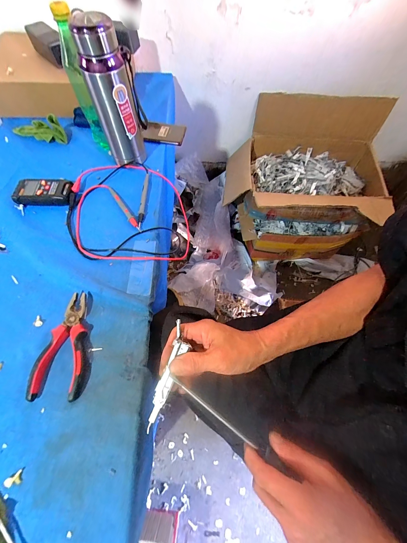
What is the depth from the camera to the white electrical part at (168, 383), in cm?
30.2
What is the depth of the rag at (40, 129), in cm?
57.5
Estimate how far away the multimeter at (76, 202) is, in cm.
49.3
